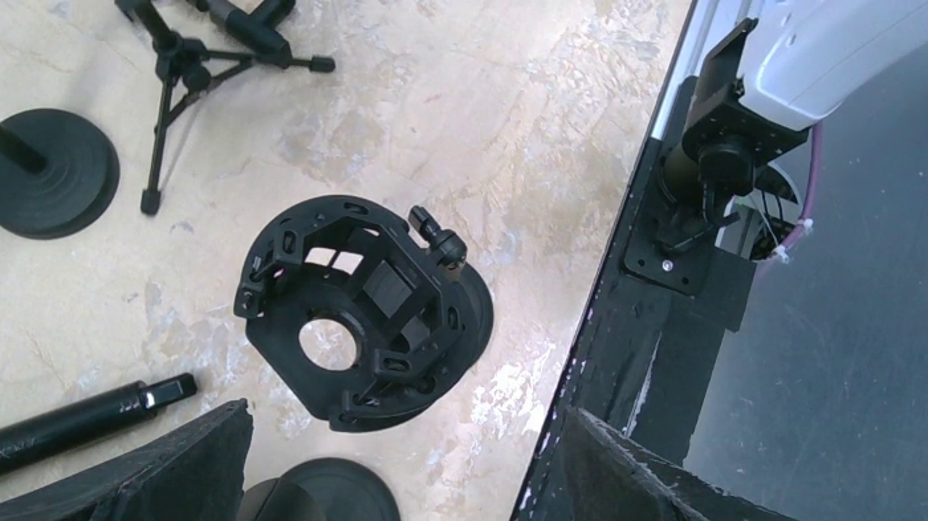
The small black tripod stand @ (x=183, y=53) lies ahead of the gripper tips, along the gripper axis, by 0.350 metres.
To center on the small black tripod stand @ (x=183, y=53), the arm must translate left.
